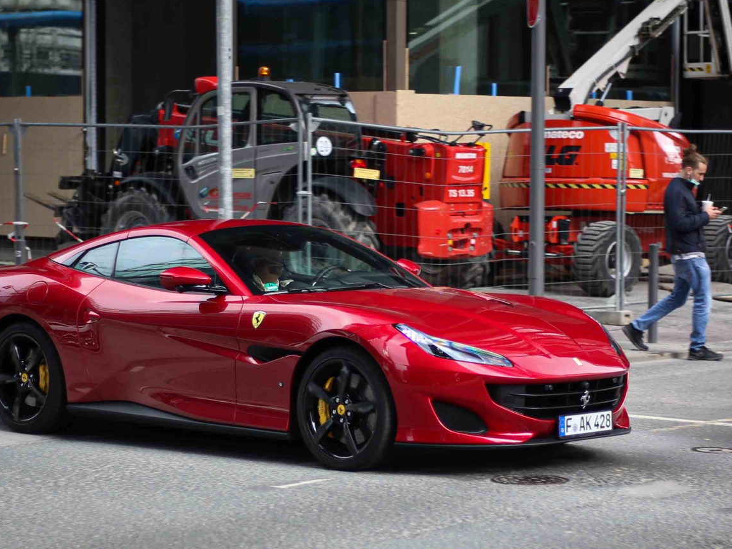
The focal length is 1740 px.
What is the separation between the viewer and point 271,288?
34.0 feet

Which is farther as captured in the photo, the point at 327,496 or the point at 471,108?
the point at 471,108

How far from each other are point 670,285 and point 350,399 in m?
15.1

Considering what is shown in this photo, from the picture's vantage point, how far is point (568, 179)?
23343mm

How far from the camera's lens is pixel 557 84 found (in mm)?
27939

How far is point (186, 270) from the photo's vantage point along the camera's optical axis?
1049cm

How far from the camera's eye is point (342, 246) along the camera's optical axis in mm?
11076

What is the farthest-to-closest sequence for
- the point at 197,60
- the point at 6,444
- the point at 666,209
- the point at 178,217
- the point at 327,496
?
the point at 197,60 → the point at 178,217 → the point at 666,209 → the point at 6,444 → the point at 327,496

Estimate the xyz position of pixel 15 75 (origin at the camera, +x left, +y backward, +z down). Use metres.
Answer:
(6.07, -30.53, -3.44)

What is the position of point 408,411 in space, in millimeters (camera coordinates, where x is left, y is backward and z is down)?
(-231, -9386, 738)

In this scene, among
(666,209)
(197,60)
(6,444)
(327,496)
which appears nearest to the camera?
(327,496)

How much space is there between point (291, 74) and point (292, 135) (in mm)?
5530

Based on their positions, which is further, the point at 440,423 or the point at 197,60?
the point at 197,60

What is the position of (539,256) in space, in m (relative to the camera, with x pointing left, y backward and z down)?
(-1.75, -17.54, -0.18)

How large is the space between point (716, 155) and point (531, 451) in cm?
2068

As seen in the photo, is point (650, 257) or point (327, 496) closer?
point (327, 496)

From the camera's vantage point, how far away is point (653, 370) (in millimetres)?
15290

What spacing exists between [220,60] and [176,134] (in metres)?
6.07

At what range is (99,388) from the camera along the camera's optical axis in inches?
428

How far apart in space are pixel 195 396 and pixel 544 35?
9.82 m

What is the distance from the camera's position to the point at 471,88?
2651cm

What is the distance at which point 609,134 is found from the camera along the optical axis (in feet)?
76.0

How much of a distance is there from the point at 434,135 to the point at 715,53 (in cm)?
740
